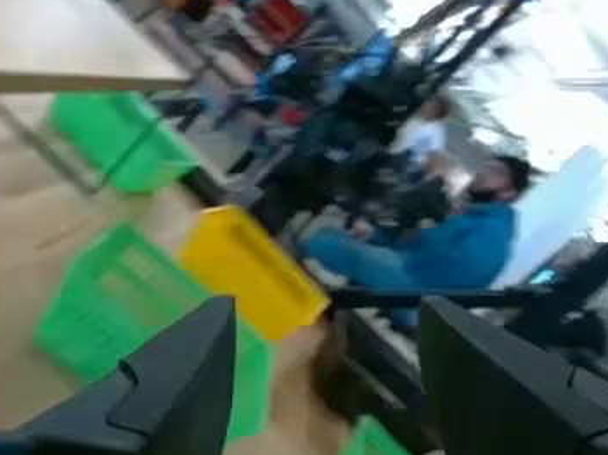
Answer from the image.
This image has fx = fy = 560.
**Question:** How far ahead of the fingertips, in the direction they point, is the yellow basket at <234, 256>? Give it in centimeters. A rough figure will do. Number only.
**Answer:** 41

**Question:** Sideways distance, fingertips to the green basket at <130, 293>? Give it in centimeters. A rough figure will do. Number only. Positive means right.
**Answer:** -13

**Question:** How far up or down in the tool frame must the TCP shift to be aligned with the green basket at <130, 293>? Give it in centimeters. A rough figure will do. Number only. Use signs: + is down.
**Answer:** 14

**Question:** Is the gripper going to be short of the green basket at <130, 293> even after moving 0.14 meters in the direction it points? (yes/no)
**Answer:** Yes.

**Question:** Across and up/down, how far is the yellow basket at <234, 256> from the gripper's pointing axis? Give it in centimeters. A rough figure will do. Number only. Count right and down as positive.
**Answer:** -6, 16

